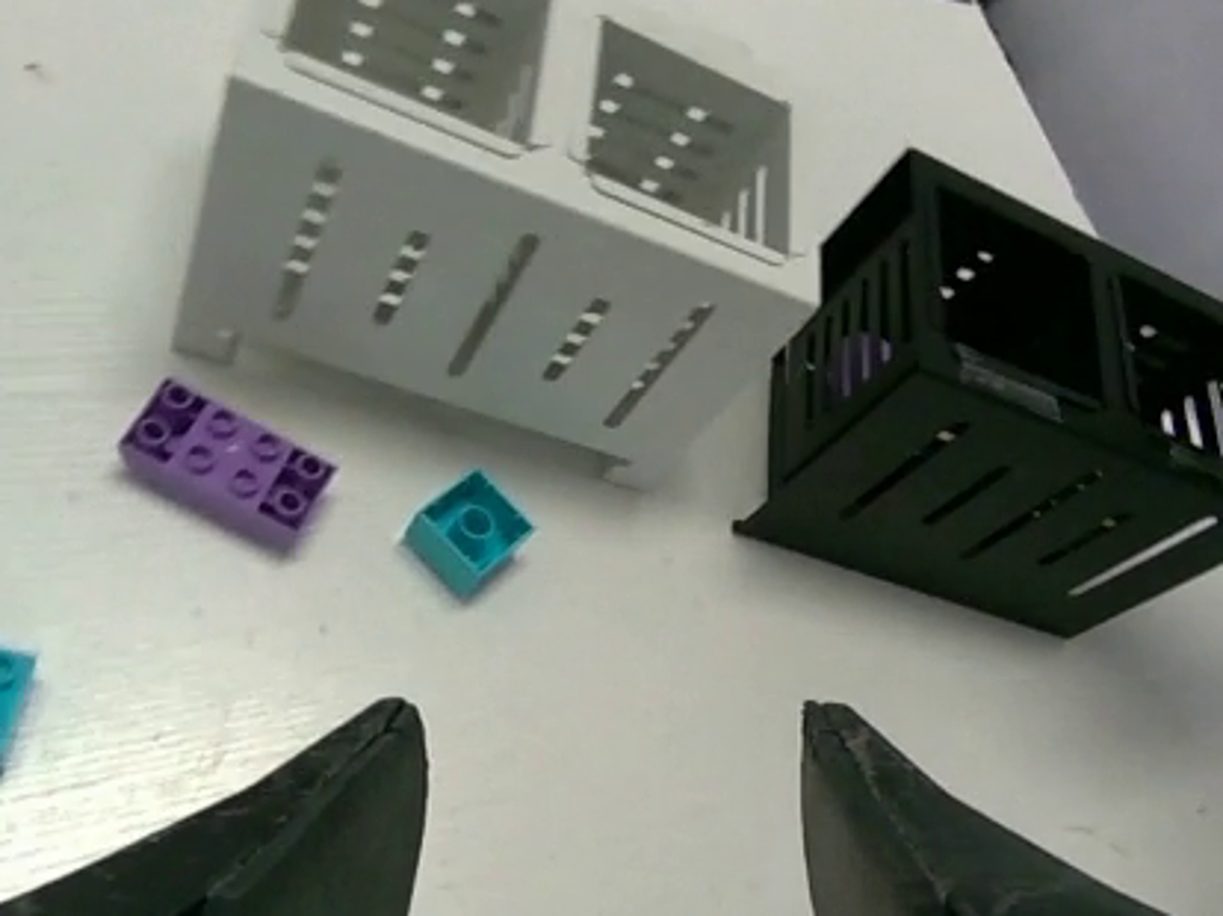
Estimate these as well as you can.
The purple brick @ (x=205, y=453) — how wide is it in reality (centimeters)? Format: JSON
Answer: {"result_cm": 3.4}
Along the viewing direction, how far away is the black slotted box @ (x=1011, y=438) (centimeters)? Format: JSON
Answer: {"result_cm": 42.1}
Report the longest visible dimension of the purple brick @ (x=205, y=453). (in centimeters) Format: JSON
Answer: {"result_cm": 6.2}
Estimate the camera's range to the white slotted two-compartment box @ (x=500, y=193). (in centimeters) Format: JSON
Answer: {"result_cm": 34.1}
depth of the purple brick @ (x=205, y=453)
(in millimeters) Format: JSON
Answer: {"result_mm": 380}
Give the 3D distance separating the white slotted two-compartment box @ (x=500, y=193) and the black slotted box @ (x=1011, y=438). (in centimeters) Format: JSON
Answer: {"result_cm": 20.3}
